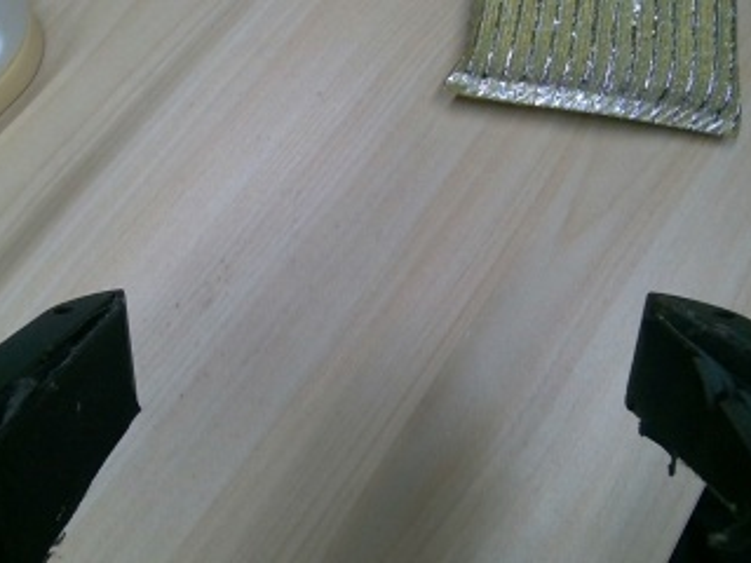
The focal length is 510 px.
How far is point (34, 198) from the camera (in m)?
0.18
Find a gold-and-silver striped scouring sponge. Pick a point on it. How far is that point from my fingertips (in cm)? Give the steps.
Where the fingertips would meet: pixel (379, 310), depth ≈ 11.2 cm
Gold-and-silver striped scouring sponge: pixel (627, 59), depth ≈ 17.4 cm
Forward = object depth - fingertip depth = 17.4 - 11.2 = 6.2 cm
Right of the fingertips ≈ 9.2 cm
Down from the fingertips ≈ -8.3 cm
Total distance = √(forward² + right² + down²) = √(6.2² + 9.2² + (-8.3)²) = 13.9 cm
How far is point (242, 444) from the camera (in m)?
0.15
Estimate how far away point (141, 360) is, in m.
0.16
